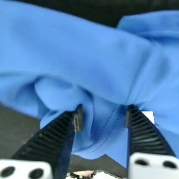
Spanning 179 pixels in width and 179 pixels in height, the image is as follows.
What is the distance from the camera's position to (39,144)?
0.091 meters

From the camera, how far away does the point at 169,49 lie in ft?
0.385

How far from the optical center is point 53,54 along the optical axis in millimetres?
119

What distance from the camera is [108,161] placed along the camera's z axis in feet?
0.740

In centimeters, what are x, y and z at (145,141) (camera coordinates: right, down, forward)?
(3.0, 2.8, 9.2)

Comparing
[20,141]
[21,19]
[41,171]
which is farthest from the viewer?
[20,141]

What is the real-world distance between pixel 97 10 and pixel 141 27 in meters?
0.034

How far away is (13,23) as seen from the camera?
0.366ft

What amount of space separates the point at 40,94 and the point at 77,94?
0.095ft

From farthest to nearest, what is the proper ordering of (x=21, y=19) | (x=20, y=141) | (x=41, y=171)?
(x=20, y=141) > (x=21, y=19) > (x=41, y=171)

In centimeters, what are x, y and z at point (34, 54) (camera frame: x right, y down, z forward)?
(-3.8, -2.4, 11.9)

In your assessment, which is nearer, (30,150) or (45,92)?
(30,150)

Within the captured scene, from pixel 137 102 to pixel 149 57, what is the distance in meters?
0.035

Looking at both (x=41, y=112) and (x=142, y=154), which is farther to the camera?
(x=41, y=112)

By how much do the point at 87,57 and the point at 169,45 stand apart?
5.9 cm

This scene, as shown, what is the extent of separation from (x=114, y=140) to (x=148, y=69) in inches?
2.84

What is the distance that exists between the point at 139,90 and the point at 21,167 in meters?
0.092

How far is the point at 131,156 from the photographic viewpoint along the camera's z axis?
80 millimetres

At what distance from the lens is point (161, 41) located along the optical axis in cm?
12.0

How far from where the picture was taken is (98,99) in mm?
139

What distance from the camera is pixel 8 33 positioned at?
0.114 metres

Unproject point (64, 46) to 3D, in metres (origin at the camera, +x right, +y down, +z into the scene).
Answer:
(-0.017, -0.029, 0.117)

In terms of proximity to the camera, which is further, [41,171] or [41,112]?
[41,112]
